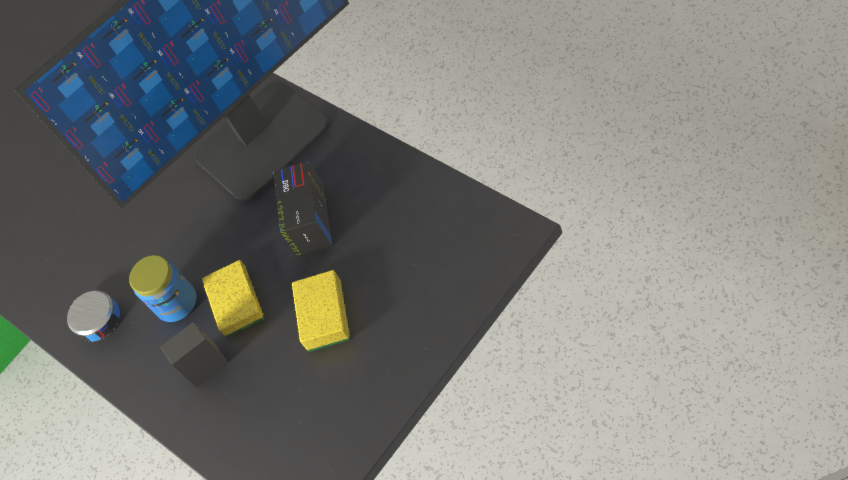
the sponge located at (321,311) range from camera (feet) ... 6.3
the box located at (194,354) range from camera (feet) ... 6.2
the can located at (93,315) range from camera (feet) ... 6.7
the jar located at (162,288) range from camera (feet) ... 6.4
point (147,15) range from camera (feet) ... 6.0
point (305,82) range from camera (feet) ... 11.2
